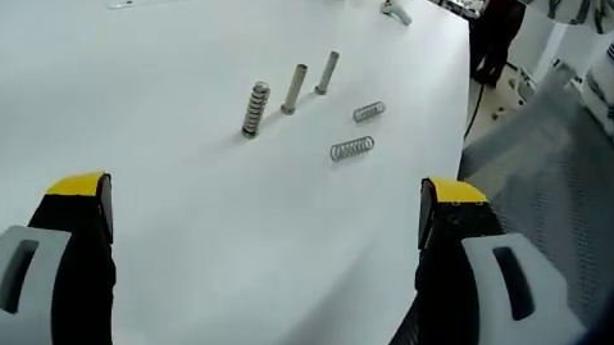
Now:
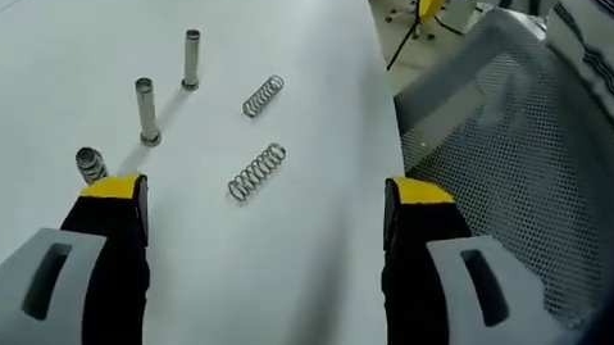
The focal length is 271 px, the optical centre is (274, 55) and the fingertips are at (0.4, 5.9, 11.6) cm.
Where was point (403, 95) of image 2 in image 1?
[471, 147]
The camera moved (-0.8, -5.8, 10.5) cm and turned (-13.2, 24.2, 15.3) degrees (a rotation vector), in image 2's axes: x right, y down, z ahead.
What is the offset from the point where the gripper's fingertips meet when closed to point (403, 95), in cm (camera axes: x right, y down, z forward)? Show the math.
Same point in image 1: (471, 147)
Lens distortion: too large to triangulate
Depth by eye ≈ 29.8 cm
Right of the camera ≈ 15.6 cm
Down from the camera ≈ 4.9 cm
From the fingertips = (right, down, depth) - fingertips = (15.6, 4.9, 29.8) - (0.4, 5.9, 11.6) = (15.2, -1.0, 18.2) cm
If I closed now, would that point be between the fingertips? no
